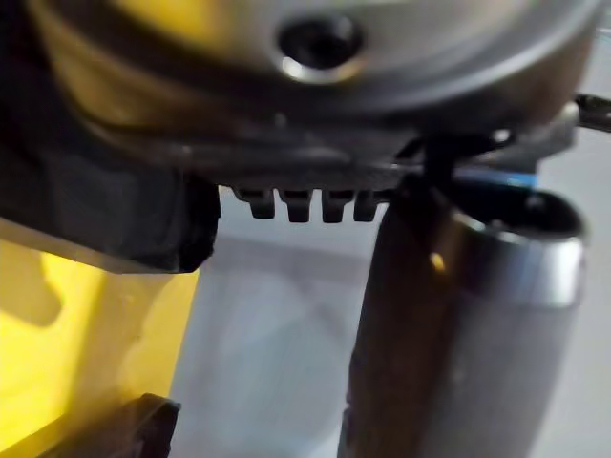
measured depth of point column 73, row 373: 20.9 centimeters
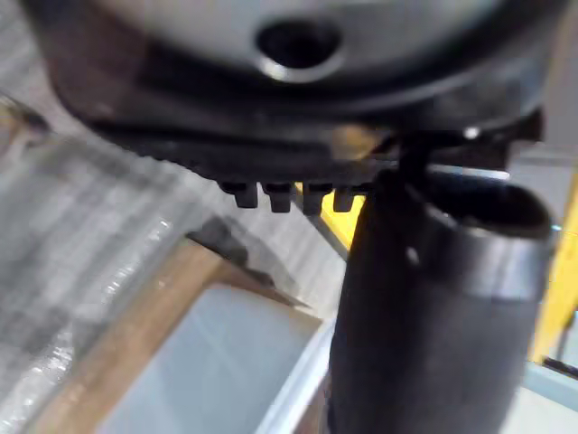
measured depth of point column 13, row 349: 54.2 centimeters
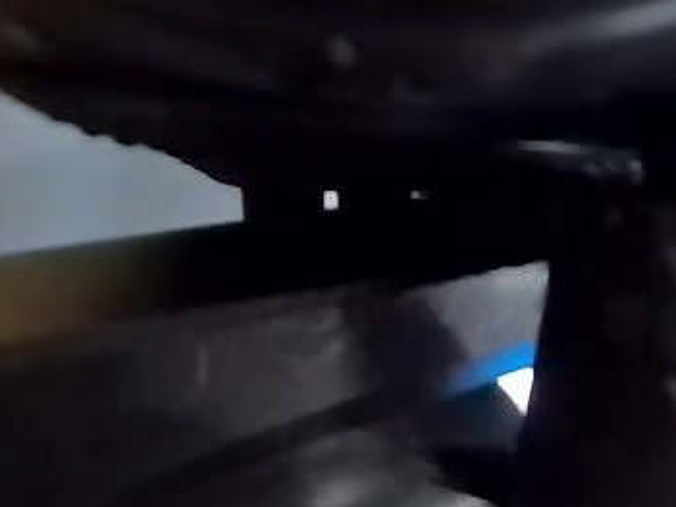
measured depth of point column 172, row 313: 7.0 centimeters
